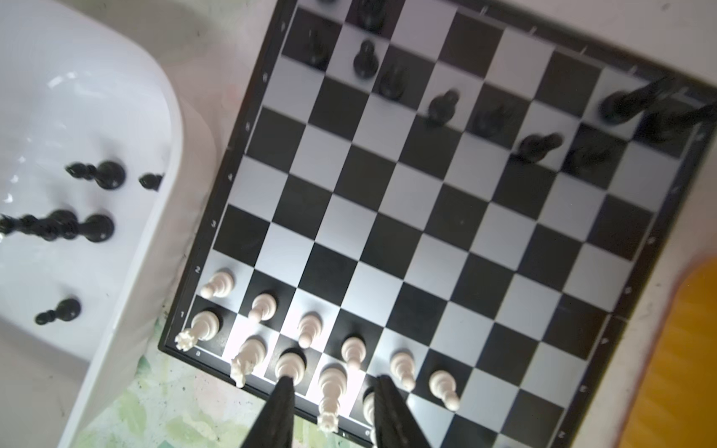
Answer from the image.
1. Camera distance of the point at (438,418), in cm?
approx. 19.2 centimeters
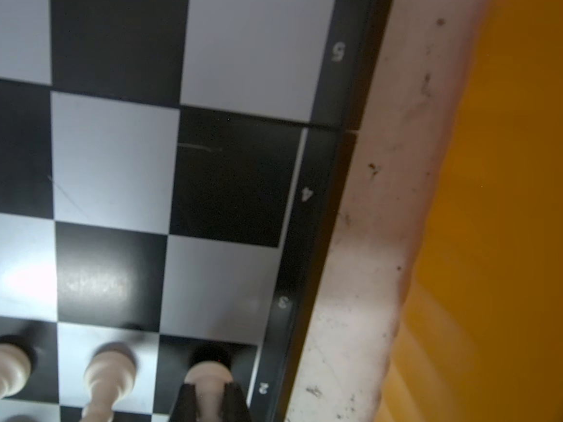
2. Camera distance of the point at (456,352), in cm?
approx. 9.1 centimeters
